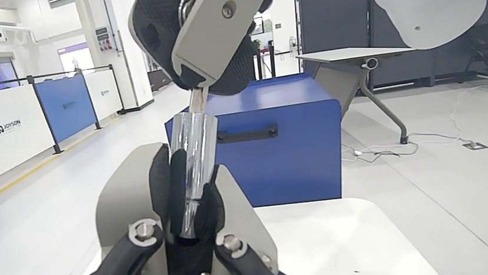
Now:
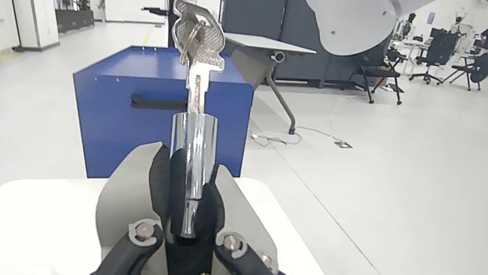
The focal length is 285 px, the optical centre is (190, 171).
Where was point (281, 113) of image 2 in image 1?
[388, 123]
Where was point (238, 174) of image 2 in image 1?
[338, 195]
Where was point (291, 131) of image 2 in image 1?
[403, 141]
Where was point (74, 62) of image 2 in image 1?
[167, 113]
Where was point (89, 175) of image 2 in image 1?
hidden
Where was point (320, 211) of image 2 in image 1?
[457, 230]
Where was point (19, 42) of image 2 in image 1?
[122, 106]
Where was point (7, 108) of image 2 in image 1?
[117, 162]
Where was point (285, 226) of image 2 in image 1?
[403, 246]
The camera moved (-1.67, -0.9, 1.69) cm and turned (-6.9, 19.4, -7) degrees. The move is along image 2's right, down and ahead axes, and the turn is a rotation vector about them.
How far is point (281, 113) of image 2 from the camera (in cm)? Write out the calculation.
Same point in image 1: (388, 123)
Lens distortion: too large to triangulate
Depth ≈ 322.4 cm
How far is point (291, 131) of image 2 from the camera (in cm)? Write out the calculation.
Same point in image 1: (403, 141)
Lens distortion: too large to triangulate
Depth ≈ 270.3 cm
